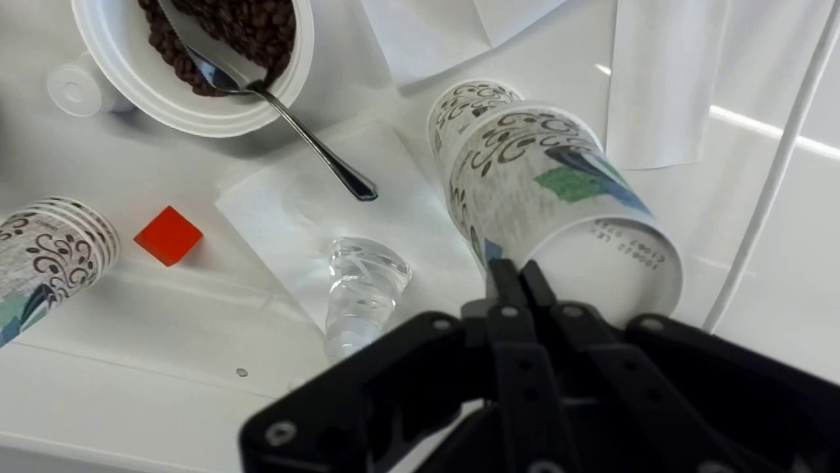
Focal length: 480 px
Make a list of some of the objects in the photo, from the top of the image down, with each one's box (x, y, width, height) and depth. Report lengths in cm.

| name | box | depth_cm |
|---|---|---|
| white bowl | [72, 0, 242, 137] | 33.4 |
| silver metal spoon | [158, 0, 220, 201] | 36.7 |
| white paper napkin | [606, 0, 122, 169] | 37.0 |
| patterned paper cup | [447, 102, 236, 224] | 18.5 |
| white paper napkin | [217, 123, 267, 207] | 43.9 |
| patterned paper cup | [33, 197, 86, 69] | 44.9 |
| red cube | [134, 206, 69, 61] | 43.8 |

